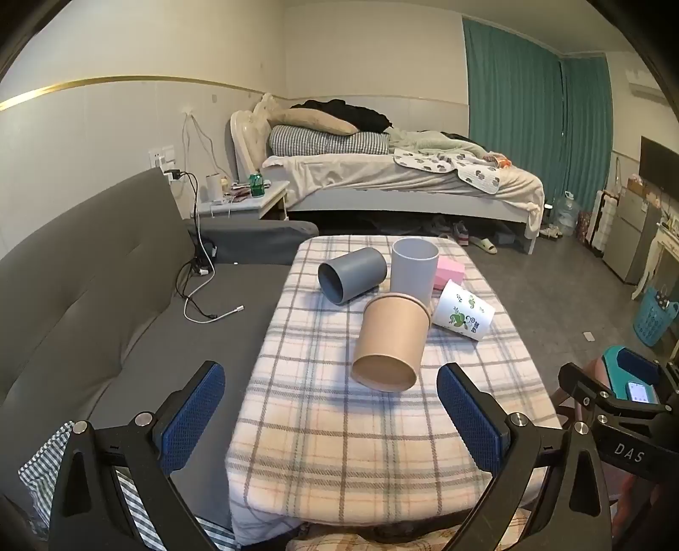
Q1. In terms of width, is the dark grey cup located at (352, 274) larger than 20 centimetres?
A1. No

Q2. Moving the brown paper cup located at (393, 343) so it sits at the pink box located at (450, 271): farther from the camera, or closer to the camera?
A2. farther

Q3. Would carrying the brown paper cup located at (393, 343) to the dark grey cup located at (352, 274) move it farther from the camera or closer to the camera?
A3. farther

Q4. Say right or left: which way should the pink box located at (450, 271) move to be centred horizontally in this photo?
A4. left

Q5. Toward the light grey cup located at (414, 265), how far does the brown paper cup located at (393, 343) need to go in each camera direction: left/right, up/down, forward/back? Measure in centimeters.
A5. right: 5.1, up: 8.8 and forward: 8.8

